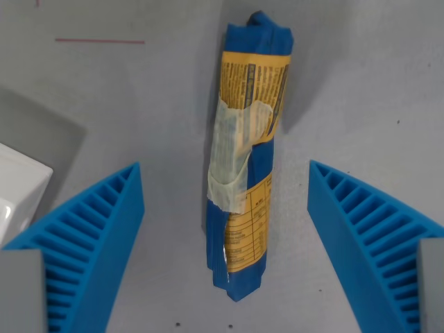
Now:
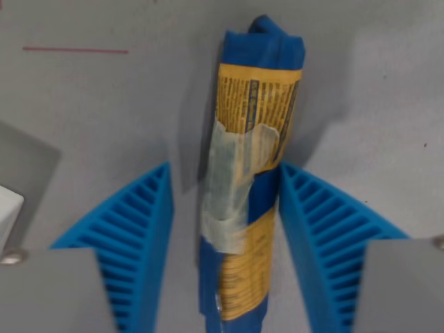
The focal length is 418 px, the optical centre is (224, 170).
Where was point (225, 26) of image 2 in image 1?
[227, 20]
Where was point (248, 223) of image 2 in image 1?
[248, 187]
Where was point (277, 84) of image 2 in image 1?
[270, 67]
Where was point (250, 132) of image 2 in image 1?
[248, 108]
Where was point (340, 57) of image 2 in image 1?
[325, 44]
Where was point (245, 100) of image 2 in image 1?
[244, 81]
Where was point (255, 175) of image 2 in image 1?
[253, 145]
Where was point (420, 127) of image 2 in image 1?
[394, 104]
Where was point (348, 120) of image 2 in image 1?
[333, 99]
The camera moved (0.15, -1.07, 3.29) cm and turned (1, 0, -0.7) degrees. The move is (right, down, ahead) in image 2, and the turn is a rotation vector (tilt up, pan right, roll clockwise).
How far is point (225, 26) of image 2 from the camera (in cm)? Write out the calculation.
In image 1: (227, 20)
Lens distortion: small
Without the rotation = (227, 20) rotated by (-1, 0, 0.7) degrees = (229, 28)
Shift in x = 229 − 225 = 4 px, too small to triangulate
Estimated depth ≈ 17.7 cm
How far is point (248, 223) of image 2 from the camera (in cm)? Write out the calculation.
In image 1: (248, 187)
Lens distortion: small
Without the rotation = (248, 187) rotated by (-1, 0, 0.7) degrees = (248, 195)
Shift in y = 195 − 223 = -28 px
Pixels from centre = 195 − 170 = 25 px
Depth = (focal length × move down − pixels from centre × move ahead) ÷ shift = (418 × (-1.07) − 25 × 3.29) ÷ (-28) = (-447.26 − 82.25) ÷ (-28) = -529.51 ÷ (-28) = 18.9 cm
